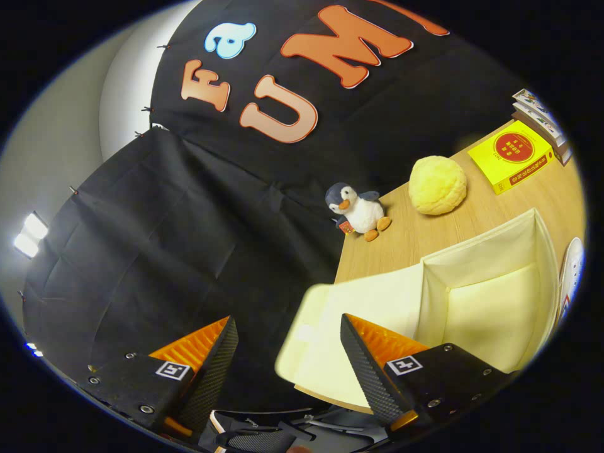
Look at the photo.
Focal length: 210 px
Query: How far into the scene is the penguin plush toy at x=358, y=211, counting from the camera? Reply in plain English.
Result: 65.2 centimetres.
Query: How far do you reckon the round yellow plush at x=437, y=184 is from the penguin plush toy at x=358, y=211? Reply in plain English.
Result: About 29.0 centimetres, straight-line.
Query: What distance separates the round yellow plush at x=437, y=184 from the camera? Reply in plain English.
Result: It's 40.8 centimetres away.
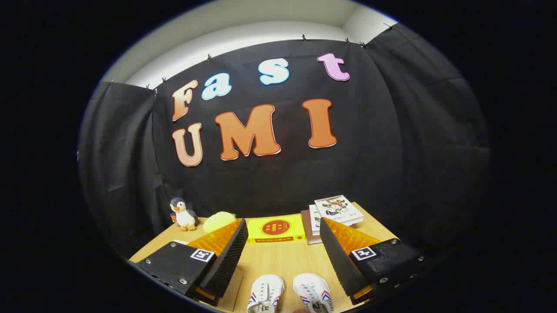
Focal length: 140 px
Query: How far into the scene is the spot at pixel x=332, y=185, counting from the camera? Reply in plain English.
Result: 80.7 centimetres.
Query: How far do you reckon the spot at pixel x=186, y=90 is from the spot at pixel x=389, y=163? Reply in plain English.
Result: About 158.4 centimetres, straight-line.
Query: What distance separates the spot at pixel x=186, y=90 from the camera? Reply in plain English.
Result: It's 78.1 centimetres away.
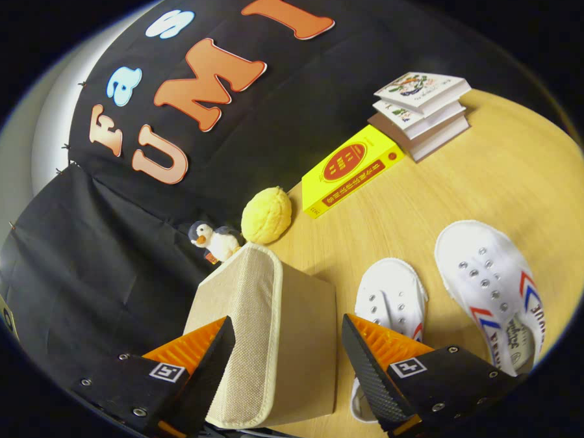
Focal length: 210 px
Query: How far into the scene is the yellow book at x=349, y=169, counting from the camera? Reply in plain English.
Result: 46.4 centimetres.
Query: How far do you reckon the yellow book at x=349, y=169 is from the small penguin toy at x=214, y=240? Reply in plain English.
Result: About 54.9 centimetres, straight-line.
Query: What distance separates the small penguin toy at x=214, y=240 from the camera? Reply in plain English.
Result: It's 74.4 centimetres away.
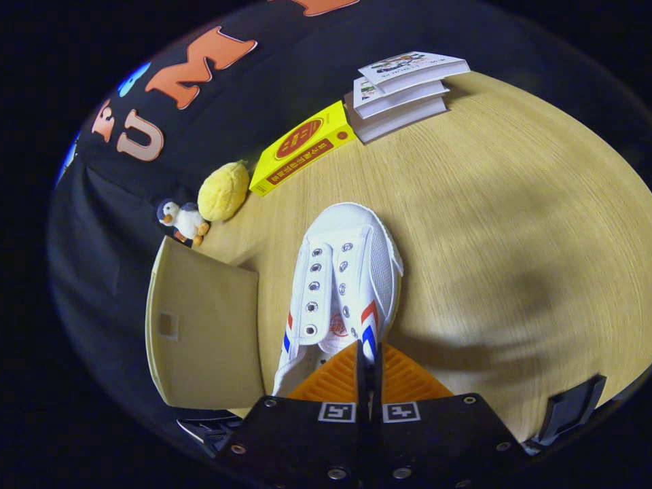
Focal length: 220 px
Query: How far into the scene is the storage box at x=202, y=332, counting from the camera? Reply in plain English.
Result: 24.0 centimetres.
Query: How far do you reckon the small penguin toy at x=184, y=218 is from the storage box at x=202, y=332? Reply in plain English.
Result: About 60.9 centimetres, straight-line.
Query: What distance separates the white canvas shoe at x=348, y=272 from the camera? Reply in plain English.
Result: It's 16.3 centimetres away.
